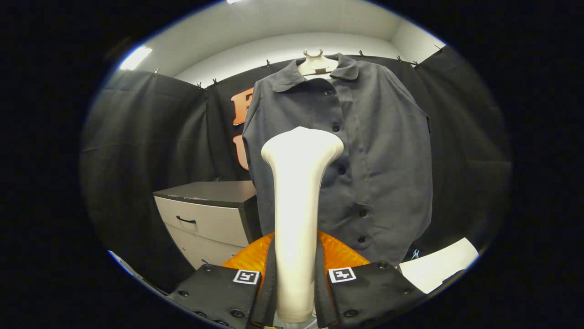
Estimate the true distance between the matte buttoned shirt near (383,151) and the spot at pixel (361,63).
Answer:
about 29.5 cm
Need depth of the matte buttoned shirt near (383,151) from the camera.
Answer:
about 26.8 cm
What is the distance between the camera and the spot at pixel (200,134)?
Answer:
about 100.7 cm
Depth ordering question: the spot at pixel (194,102) in front of the spot at pixel (257,258) relative to the camera? (yes/no)
Answer:
no
How far away from the viewer does the spot at pixel (272,187) sit?
Answer:
about 30.4 cm
What is the distance between the camera and the spot at pixel (361,63)?
Answer:
about 27.9 cm
The spot at pixel (339,114) — depth?
Answer:
about 28.1 cm
Please report the distance between the lens and the spot at pixel (374,236).
Answer:
about 25.7 cm
